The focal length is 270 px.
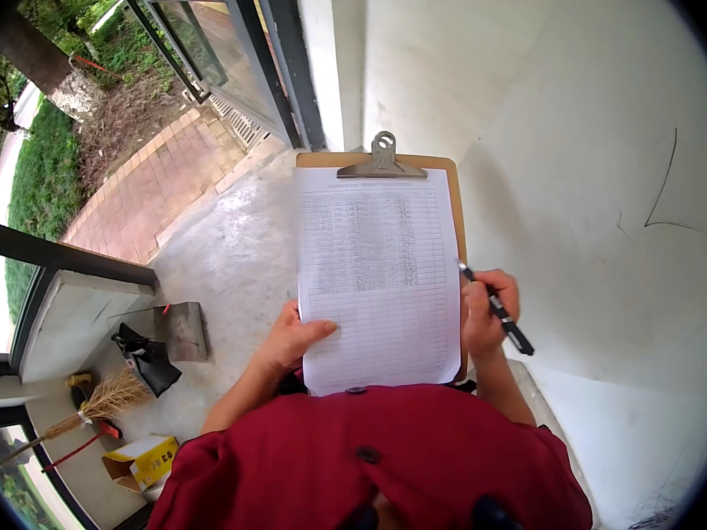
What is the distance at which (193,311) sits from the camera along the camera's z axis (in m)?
1.35

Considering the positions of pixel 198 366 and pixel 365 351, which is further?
pixel 198 366

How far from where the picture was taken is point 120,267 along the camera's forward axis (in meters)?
1.15

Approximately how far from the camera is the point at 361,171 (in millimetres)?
336

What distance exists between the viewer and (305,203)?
334 mm

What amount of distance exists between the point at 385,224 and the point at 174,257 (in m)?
1.72

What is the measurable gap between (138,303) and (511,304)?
1.84 m

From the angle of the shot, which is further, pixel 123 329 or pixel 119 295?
pixel 119 295

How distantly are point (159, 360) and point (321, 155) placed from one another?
124.6cm

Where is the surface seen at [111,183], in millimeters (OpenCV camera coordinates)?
(-3402, -1139, 2551)

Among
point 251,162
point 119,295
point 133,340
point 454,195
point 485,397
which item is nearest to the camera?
point 485,397

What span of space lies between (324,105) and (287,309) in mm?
1166

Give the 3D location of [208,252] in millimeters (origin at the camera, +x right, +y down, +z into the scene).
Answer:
(-901, -79, 1525)

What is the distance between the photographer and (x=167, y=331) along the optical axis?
1.34 meters

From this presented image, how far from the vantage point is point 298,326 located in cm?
31.0

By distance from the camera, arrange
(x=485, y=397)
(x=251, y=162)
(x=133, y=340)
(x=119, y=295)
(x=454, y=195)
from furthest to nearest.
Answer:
(x=251, y=162)
(x=119, y=295)
(x=133, y=340)
(x=454, y=195)
(x=485, y=397)

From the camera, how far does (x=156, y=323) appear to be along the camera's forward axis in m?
1.28

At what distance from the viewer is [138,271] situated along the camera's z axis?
126.8cm

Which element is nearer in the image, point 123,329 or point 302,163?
point 302,163

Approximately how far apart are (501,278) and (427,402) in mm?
151

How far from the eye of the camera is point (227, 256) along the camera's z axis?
1.50m

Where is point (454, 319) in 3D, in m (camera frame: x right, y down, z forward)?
(0.137, 0.073, 0.345)

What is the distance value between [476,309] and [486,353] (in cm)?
6.5
